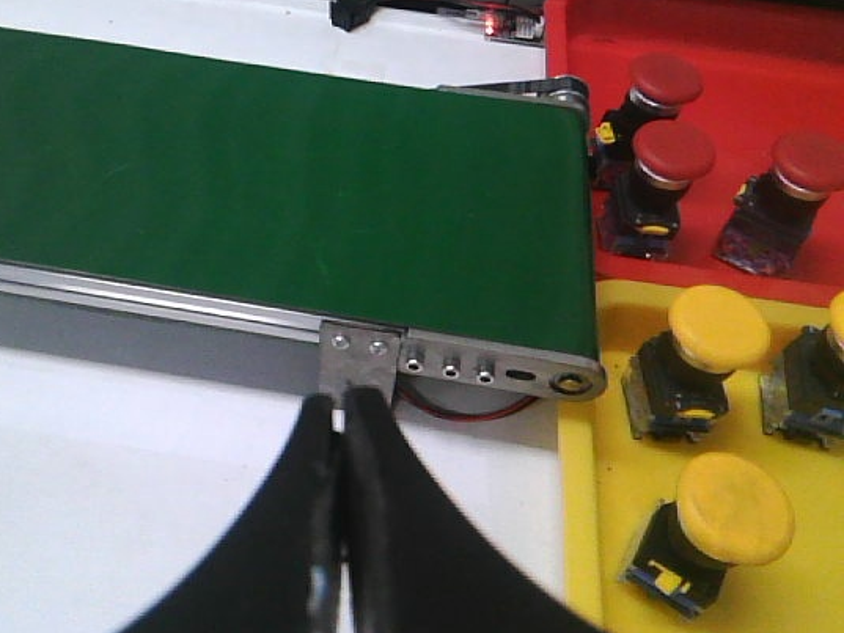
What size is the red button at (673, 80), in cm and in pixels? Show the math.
Physical span ~ 3.4 cm
Edge pixels: (632, 80), (700, 80)
Apparent span = 700 - 632 = 68 px
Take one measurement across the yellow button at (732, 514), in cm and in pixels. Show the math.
Physical span ~ 3.5 cm
Edge pixels: (711, 557), (756, 467)
Apparent span = sqrt((756 - 711)**2 + (557 - 467)**2) = 101 px
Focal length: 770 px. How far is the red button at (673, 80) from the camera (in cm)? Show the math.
Distance = focal length * physical span / apparent span = 770 * 3.4 / 68 = 38.5 cm
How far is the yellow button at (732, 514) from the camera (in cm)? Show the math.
Distance = focal length * physical span / apparent span = 770 * 3.5 / 101 = 26.7 cm
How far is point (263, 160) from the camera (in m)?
0.363
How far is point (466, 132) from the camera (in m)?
0.380
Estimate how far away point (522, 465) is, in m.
0.347
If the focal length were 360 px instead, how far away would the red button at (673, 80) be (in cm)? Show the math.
Distance = focal length * physical span / apparent span = 360 * 3.4 / 68 = 18.0 cm
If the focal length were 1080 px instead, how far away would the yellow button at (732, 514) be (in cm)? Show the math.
Distance = focal length * physical span / apparent span = 1080 * 3.5 / 101 = 37.4 cm
